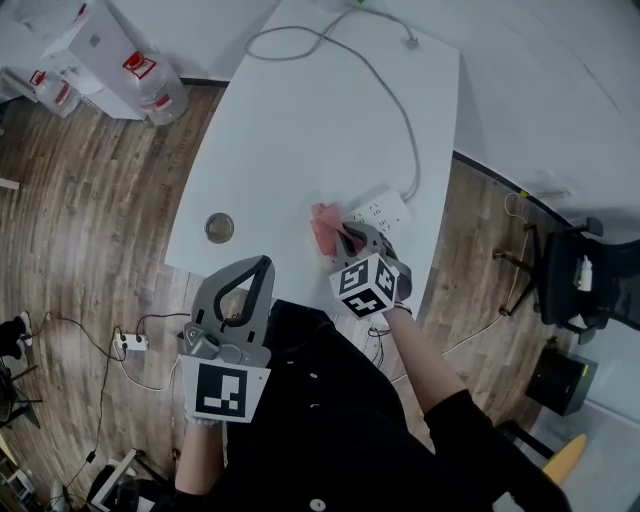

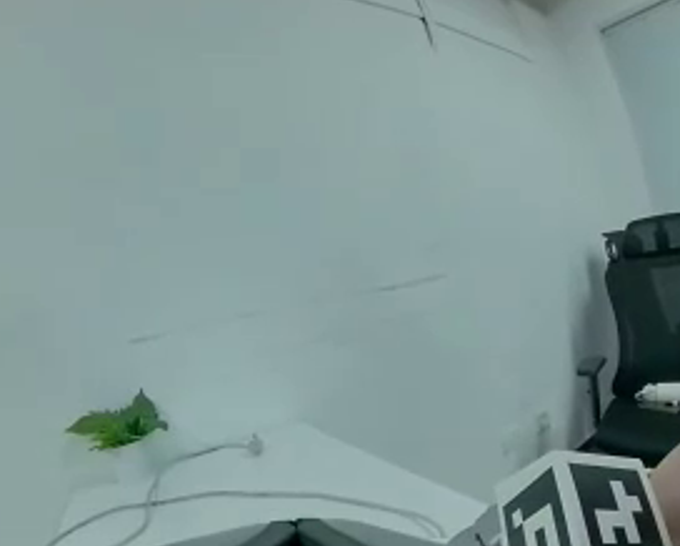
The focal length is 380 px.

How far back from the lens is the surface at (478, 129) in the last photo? 1.60 m
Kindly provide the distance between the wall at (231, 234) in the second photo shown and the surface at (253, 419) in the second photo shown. 0.48 m
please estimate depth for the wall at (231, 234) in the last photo 0.94 m
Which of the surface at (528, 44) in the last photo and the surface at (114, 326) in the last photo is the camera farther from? the surface at (528, 44) in the last photo
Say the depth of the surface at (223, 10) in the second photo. 1.06 m
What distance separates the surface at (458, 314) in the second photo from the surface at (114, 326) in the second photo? 1.11 m
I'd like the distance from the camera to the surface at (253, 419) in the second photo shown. 0.88 m
